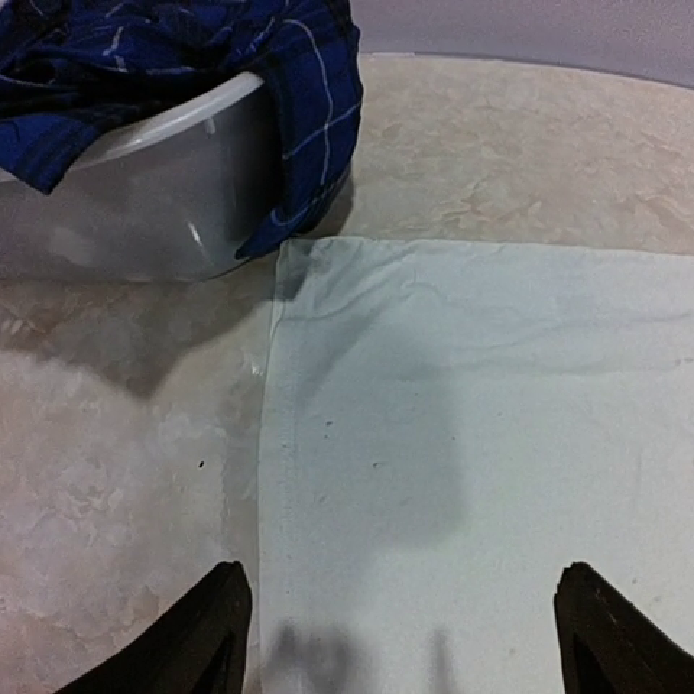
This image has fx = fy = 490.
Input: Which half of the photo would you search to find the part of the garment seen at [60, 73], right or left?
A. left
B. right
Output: A
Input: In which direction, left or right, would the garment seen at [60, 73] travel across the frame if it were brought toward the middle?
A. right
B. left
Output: A
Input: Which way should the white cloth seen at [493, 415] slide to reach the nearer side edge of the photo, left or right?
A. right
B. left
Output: A
